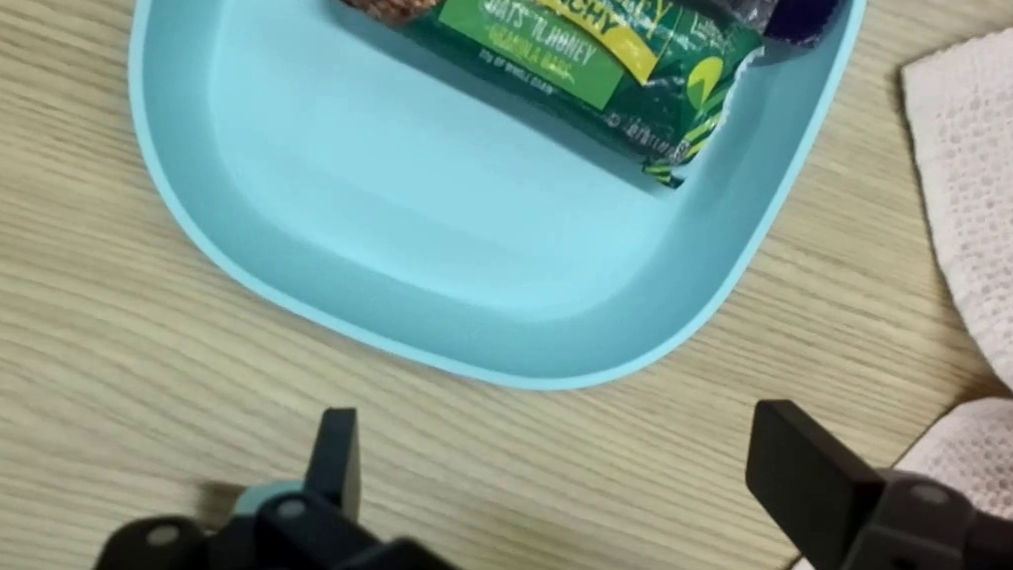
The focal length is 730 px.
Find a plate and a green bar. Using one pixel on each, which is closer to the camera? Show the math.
Plate: at (451, 209), depth: about 23.5 cm
Green bar: at (546, 54), depth: about 19.8 cm
Comparison: 19.8 < 23.5
Closer: green bar
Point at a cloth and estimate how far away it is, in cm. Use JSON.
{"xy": [984, 189], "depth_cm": 25.0}
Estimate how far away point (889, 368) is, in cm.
26.5
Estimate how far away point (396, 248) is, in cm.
23.6
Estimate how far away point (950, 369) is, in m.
0.27
